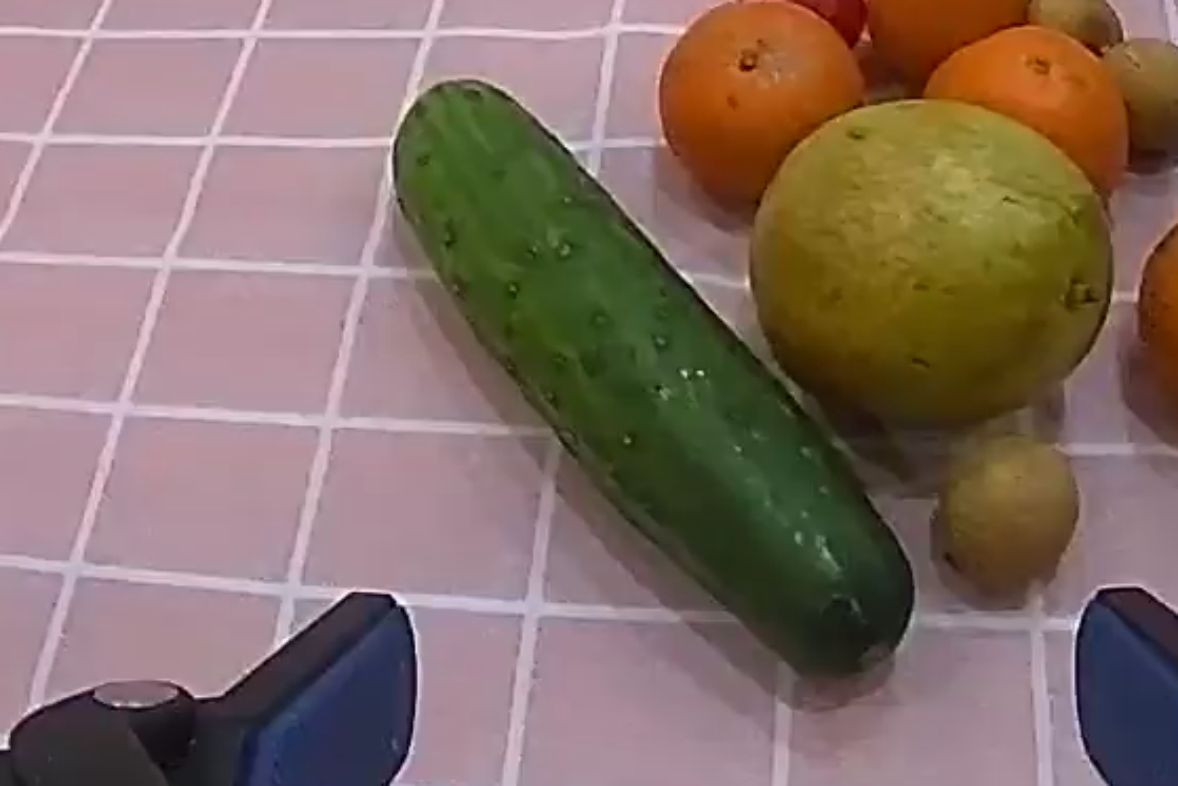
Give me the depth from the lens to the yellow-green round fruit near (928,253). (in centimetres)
26.4 centimetres
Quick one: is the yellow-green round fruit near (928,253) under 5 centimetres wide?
no
